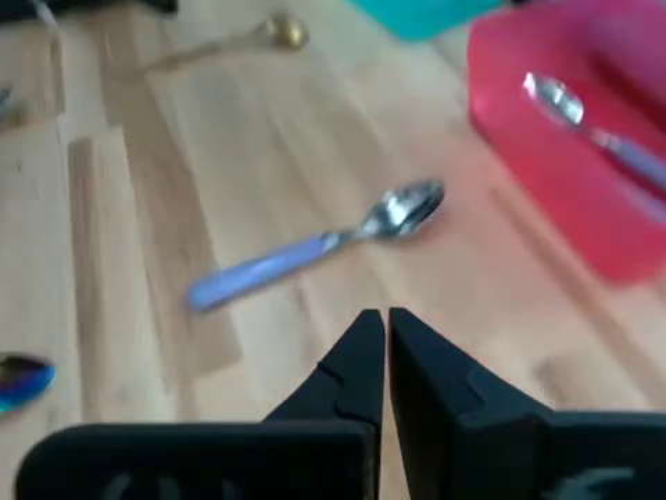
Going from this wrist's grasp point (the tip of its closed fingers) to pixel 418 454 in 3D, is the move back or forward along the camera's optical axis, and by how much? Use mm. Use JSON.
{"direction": "back", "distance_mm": 33}

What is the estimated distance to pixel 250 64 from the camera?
1.308 ft

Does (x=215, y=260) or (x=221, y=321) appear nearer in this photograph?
(x=221, y=321)

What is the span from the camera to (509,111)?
0.894 feet

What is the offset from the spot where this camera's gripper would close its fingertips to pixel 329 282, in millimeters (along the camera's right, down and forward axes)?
(-14, 0, 161)

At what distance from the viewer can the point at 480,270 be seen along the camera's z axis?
266mm

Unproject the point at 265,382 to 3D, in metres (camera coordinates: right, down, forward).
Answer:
(-0.036, 0.070, 0.240)

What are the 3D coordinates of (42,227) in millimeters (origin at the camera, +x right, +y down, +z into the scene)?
(-201, -16, 314)

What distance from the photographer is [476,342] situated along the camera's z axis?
0.242m

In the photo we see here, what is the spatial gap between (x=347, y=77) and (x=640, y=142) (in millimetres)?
223

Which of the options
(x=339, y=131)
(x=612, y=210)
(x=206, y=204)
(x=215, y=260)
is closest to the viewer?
(x=612, y=210)

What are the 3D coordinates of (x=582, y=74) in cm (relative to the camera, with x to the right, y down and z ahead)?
(19.3, -13.6, 34.6)

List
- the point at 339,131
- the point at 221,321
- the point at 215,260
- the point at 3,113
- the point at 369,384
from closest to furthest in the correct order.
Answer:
the point at 369,384
the point at 221,321
the point at 215,260
the point at 339,131
the point at 3,113

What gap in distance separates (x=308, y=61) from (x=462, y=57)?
0.431ft

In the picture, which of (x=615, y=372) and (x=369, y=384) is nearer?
(x=369, y=384)

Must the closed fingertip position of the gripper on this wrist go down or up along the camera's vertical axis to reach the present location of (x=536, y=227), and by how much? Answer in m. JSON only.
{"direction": "up", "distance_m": 0.033}

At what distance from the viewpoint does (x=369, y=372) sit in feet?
0.234

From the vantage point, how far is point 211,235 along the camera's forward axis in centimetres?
29.8

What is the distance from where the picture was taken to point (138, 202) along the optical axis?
32.0 cm

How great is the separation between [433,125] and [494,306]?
0.495 ft

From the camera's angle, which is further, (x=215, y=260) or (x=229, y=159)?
(x=229, y=159)

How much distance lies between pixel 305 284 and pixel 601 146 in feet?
0.727

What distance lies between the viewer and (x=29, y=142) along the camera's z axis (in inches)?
14.37

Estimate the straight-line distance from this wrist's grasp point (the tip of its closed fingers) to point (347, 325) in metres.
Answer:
0.147

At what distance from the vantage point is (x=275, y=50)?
0.407 m

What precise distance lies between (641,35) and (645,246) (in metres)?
0.181

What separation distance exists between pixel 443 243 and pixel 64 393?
0.232 meters
